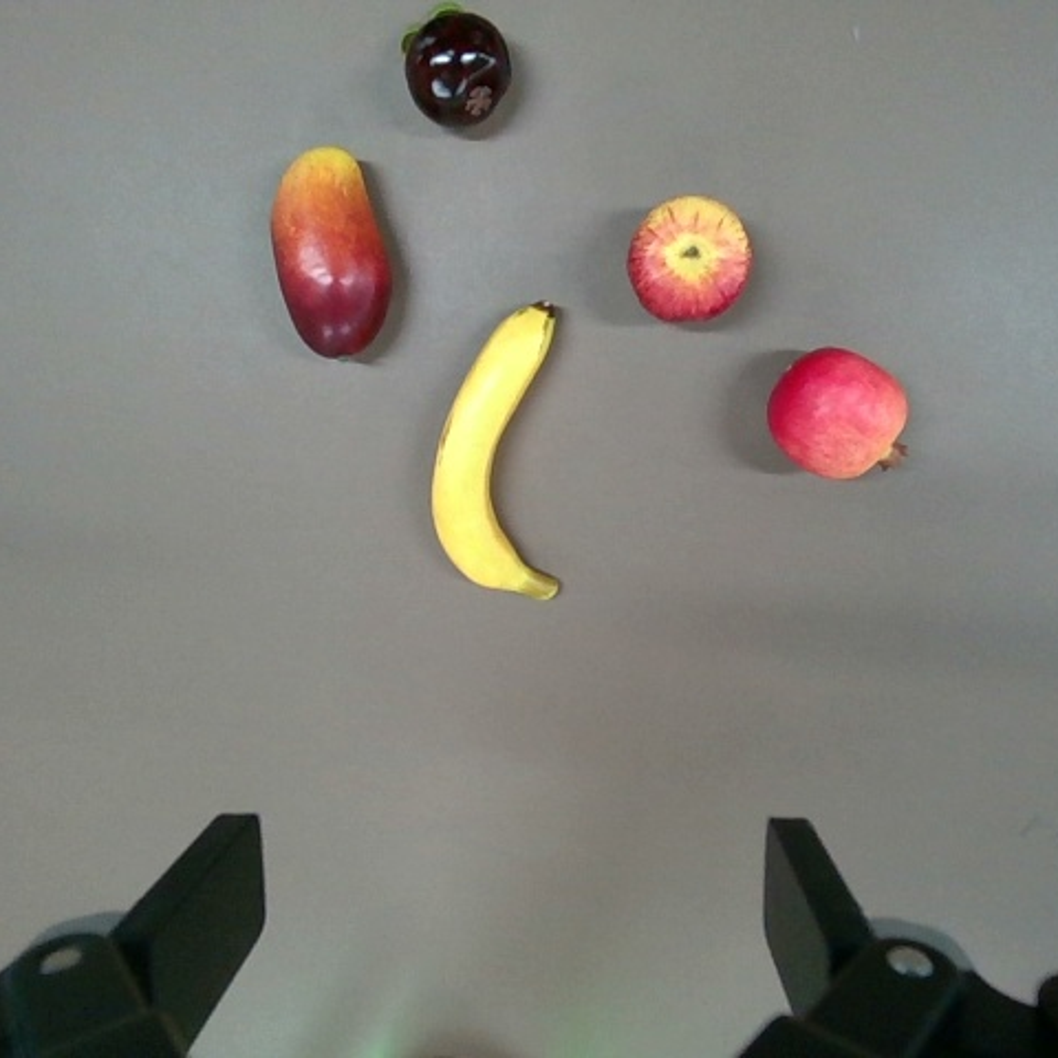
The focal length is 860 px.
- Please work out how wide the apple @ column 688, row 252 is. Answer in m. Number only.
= 0.068
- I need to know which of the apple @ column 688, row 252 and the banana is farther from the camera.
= banana
